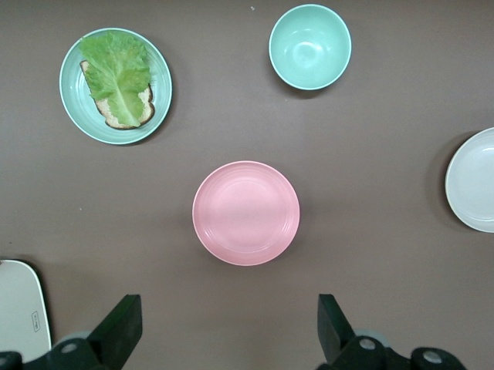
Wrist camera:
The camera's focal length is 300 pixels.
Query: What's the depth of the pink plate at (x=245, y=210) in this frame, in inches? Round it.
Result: 23 inches
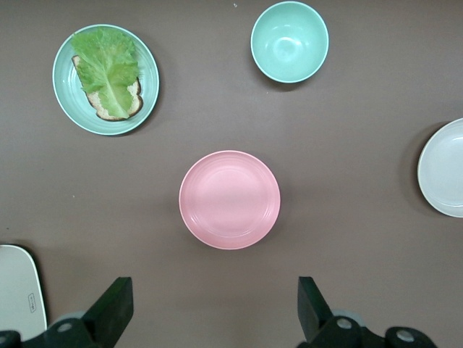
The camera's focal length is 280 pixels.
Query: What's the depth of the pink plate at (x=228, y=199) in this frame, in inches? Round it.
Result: 22 inches
